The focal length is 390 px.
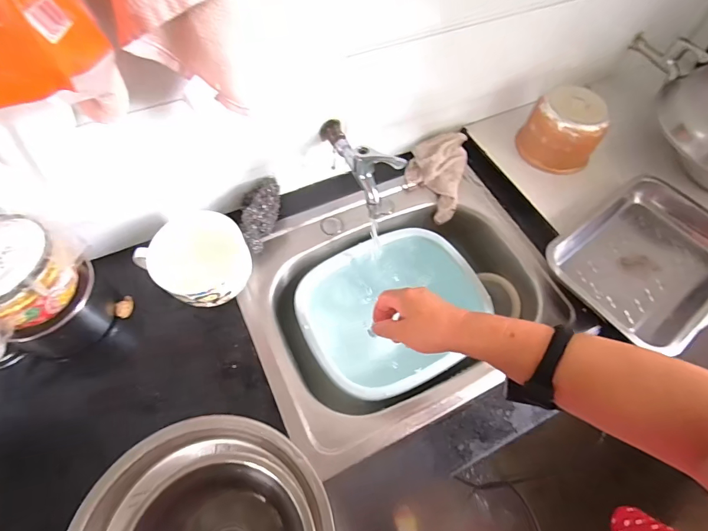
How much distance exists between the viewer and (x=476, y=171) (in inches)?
29.47

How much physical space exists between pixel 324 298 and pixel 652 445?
453 millimetres

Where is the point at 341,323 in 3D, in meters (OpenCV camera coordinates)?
(-0.021, 0.094, 0.638)

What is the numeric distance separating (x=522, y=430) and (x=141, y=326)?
58.9cm

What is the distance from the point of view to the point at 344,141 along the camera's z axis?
594 mm

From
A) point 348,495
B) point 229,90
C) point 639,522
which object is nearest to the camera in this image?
point 639,522

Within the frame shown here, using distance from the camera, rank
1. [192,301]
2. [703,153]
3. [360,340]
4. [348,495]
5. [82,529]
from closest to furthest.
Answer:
[82,529] → [348,495] → [192,301] → [360,340] → [703,153]

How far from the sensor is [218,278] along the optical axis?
1.866 feet

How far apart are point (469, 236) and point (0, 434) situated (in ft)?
2.676

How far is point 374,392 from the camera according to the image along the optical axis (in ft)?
1.832

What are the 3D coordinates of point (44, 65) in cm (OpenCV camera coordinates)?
(-21.1, -13.6, 26.8)

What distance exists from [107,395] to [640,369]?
733mm

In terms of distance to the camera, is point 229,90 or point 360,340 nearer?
point 229,90

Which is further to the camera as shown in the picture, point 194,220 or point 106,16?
point 194,220

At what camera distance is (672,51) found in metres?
0.784

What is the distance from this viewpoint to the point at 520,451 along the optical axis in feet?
4.442

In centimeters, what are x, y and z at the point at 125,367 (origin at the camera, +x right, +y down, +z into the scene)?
(-37.5, 16.7, 64.3)

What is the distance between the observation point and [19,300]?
42.1cm

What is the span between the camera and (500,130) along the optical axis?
2.907 feet

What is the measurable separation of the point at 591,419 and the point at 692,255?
503 mm

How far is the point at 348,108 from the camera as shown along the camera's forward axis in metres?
0.621

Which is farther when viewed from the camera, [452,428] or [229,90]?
[452,428]

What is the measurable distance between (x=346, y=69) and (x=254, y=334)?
0.414 metres
